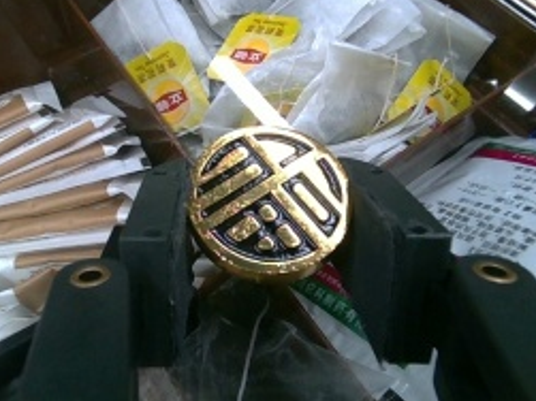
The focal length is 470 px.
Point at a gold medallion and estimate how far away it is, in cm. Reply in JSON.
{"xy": [270, 199], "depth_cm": 8.6}
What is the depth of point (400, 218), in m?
0.073
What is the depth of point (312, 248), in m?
0.081
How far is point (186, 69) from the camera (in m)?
0.167
